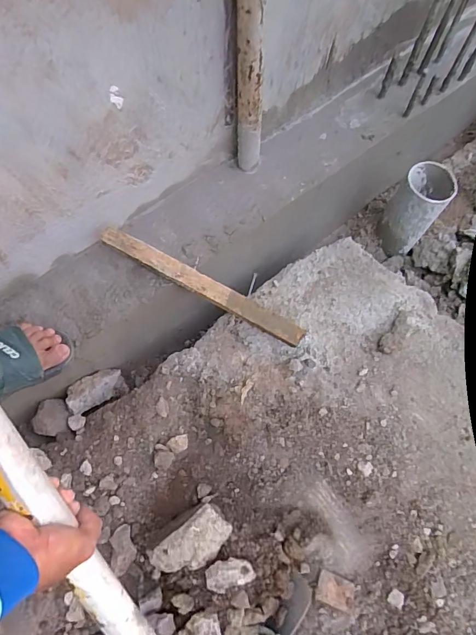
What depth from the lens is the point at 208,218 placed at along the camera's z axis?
855 millimetres

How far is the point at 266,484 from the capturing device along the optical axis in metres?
0.718

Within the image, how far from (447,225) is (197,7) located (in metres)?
0.813

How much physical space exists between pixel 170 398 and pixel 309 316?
33.1 cm

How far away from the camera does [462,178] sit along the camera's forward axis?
1168mm

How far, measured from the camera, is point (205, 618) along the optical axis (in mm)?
576

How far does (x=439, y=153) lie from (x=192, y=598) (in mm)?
1330

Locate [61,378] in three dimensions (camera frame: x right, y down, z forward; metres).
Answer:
(-0.345, 0.119, 0.786)

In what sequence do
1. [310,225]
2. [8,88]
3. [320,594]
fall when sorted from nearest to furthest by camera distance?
[8,88] → [320,594] → [310,225]

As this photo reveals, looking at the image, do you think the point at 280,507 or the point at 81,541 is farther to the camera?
the point at 280,507

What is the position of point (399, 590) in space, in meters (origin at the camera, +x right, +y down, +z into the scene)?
(0.268, 0.454, 0.670)

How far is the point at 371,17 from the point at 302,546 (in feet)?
3.428

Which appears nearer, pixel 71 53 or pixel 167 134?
pixel 71 53

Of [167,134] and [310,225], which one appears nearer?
[167,134]

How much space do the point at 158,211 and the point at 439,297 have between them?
28.75 inches

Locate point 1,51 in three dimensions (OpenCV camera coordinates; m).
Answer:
(-0.275, -0.308, 0.469)

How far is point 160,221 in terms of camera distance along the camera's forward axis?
0.854 meters

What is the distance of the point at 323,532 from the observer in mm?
650

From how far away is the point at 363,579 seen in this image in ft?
2.226

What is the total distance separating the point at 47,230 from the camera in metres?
0.722

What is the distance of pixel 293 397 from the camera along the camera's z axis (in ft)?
2.588

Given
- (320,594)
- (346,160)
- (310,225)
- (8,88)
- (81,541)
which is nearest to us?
(81,541)

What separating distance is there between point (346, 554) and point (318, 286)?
0.509 m
